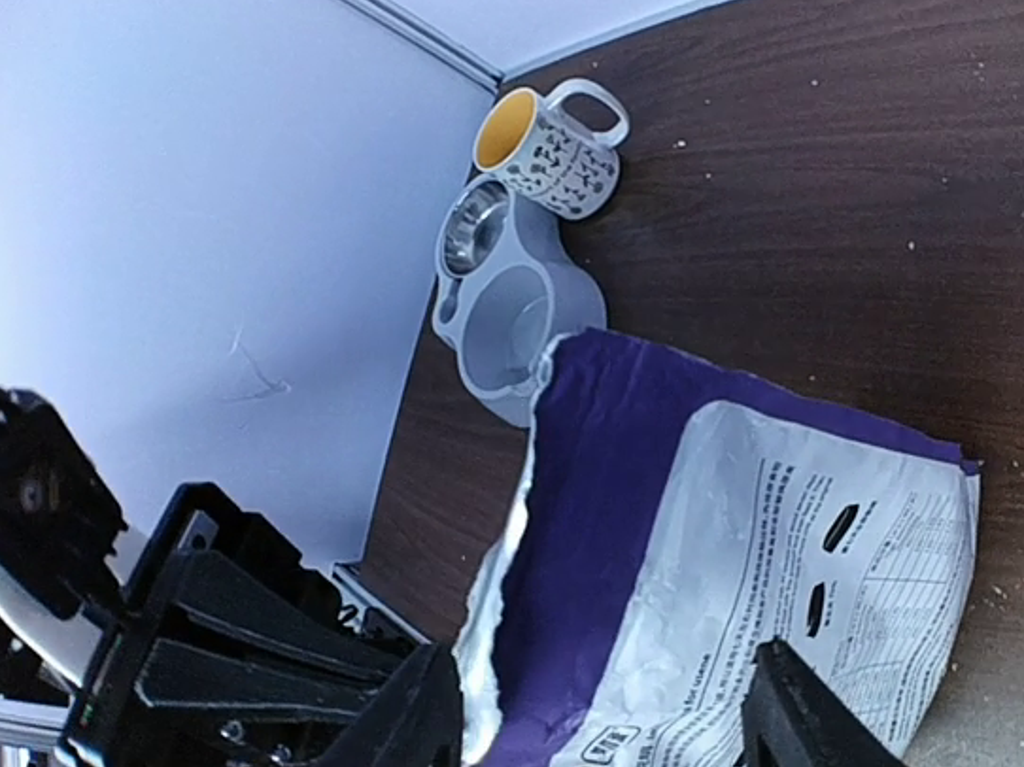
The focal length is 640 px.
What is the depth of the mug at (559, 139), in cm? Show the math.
Physical size ≈ 13.6 cm
Endpoints: (495, 105), (618, 171)
Size in pixels = √((618 - 495)² + (171 - 105)²) = 140 px
Distance = focal length · physical size / size in pixels = 640 · 13.6 / 140 = 62.2 cm
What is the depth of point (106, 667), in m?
0.118
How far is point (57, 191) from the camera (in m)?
0.515
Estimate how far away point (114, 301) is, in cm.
57.0
